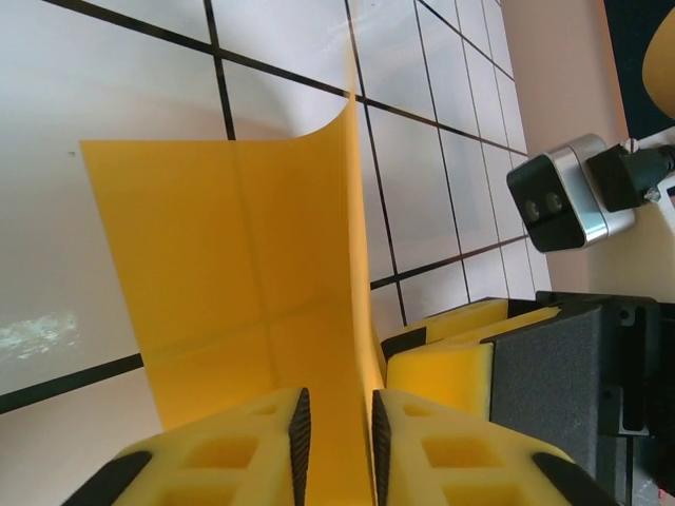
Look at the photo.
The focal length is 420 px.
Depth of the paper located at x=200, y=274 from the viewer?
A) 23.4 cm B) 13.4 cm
B
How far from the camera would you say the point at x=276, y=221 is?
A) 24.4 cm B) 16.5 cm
B
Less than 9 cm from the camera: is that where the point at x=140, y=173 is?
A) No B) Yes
A
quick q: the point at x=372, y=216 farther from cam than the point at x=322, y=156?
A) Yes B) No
A
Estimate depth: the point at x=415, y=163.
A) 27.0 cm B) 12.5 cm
A
